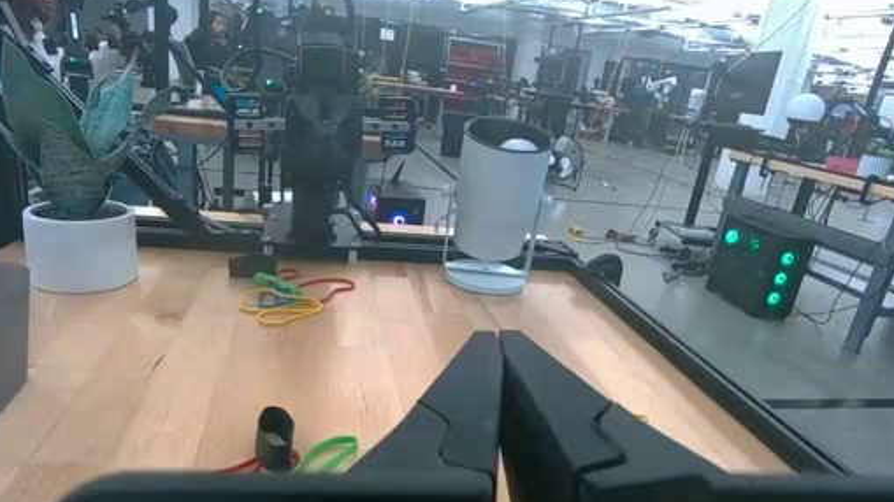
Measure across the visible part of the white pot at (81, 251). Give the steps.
True size ≈ 7.0 cm
Edges: (80, 222), (82, 292)
Apparent size = √((82 − 80)² + (292 − 222)²) = 70 px
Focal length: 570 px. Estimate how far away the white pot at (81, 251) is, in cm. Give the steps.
Distance from the camera = focal length × true size ÷ apparent size = 570 × 7.0 ÷ 70 = 57.0 cm
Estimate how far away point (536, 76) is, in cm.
423.5
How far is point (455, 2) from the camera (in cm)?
406.8
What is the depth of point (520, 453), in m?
0.086
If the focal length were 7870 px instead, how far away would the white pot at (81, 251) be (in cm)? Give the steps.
Distance from the camera = focal length × true size ÷ apparent size = 7870 × 7.0 ÷ 70 = 787.0 cm
